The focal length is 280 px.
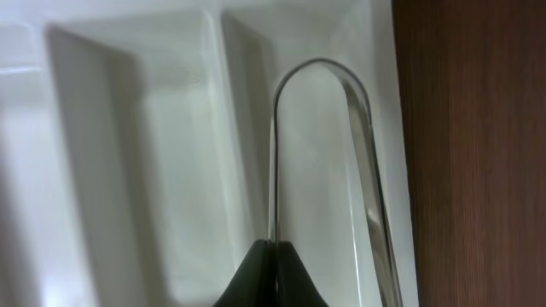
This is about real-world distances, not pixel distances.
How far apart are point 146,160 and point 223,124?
68 millimetres

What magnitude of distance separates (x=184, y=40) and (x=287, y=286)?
19.4cm

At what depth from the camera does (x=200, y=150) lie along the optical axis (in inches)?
8.68

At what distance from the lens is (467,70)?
0.25 m

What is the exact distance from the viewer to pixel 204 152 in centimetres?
22.1

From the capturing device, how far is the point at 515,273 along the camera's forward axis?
0.27 meters

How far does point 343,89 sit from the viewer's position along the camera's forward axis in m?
0.23

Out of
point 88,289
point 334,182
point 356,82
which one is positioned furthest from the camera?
point 334,182

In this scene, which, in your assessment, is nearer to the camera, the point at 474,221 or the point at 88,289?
the point at 88,289

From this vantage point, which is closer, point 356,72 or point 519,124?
point 356,72

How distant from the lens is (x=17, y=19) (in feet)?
0.58

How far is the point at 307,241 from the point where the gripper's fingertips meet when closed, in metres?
0.15

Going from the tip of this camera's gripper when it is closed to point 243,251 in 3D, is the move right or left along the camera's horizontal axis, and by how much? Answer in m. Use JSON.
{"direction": "left", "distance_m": 0.020}

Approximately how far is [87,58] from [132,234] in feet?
0.44

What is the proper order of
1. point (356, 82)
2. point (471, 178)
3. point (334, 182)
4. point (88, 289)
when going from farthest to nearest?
point (471, 178) > point (334, 182) > point (356, 82) > point (88, 289)

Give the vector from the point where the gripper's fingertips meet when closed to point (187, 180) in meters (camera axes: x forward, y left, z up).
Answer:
(0.125, 0.066, 0.013)

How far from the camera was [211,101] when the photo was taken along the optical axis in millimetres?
219

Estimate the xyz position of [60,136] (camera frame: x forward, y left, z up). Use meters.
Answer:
(0.198, 0.152, 0.012)

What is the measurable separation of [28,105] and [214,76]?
0.14 m

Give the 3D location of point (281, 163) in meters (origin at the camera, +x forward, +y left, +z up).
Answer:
(0.231, -0.009, -0.009)

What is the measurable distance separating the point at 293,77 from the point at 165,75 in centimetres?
10.1

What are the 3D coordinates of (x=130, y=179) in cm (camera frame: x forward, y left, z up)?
(21.4, 10.9, -2.1)

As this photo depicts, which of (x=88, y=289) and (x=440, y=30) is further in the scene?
(x=440, y=30)

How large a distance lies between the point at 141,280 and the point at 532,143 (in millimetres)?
378

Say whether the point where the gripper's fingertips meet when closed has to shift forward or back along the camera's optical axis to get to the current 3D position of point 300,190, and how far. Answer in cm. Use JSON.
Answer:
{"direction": "forward", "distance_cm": 13.9}

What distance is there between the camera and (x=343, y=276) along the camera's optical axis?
0.24 metres

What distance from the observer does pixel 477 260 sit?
0.27 metres
